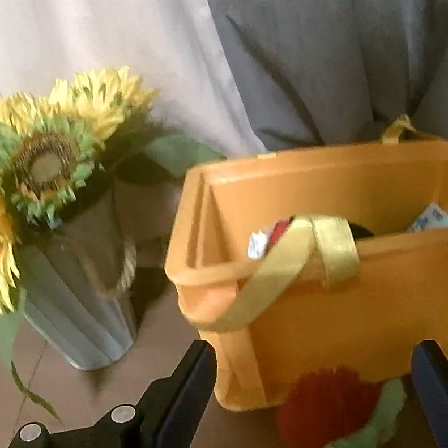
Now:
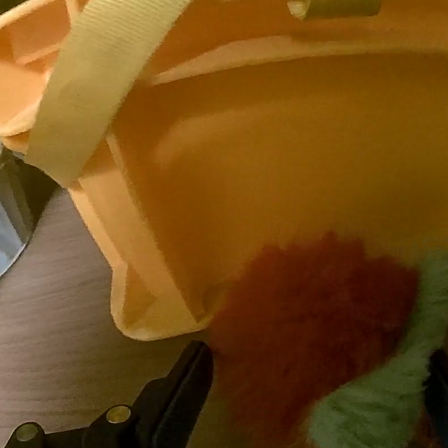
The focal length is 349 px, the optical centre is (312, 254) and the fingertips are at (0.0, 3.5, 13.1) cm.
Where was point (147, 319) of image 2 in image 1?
[237, 400]
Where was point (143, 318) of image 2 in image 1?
[234, 399]
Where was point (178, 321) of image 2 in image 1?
[256, 402]
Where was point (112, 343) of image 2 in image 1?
[211, 412]
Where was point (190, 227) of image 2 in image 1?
[270, 357]
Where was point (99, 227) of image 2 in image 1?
[221, 351]
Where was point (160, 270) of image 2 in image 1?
[252, 376]
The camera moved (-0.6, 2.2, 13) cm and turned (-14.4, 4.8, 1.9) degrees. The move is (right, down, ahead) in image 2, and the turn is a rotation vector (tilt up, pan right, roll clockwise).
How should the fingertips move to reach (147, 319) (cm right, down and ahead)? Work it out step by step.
Match in image 1: (237, 400)
Lens distortion: too large to triangulate
Estimated depth ≈ 13.5 cm
Right of the camera ≈ -7.1 cm
Down from the camera ≈ 2.8 cm
From the fingertips = (right, down, depth) − fingertips = (-7.1, 2.8, 13.5) − (0.0, 3.5, 13.1) = (-7.1, -0.7, 0.4) cm
Between the fingers? no
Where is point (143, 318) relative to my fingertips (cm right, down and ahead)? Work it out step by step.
Match in image 1: (234, 399)
Lens distortion: too large to triangulate
Estimated depth ≈ 13.5 cm
Right of the camera ≈ -7.2 cm
Down from the camera ≈ 2.7 cm
From the fingertips = (right, down, depth) − fingertips = (-7.2, 2.7, 13.5) − (0.0, 3.5, 13.1) = (-7.2, -0.8, 0.4) cm
Between the fingers? no
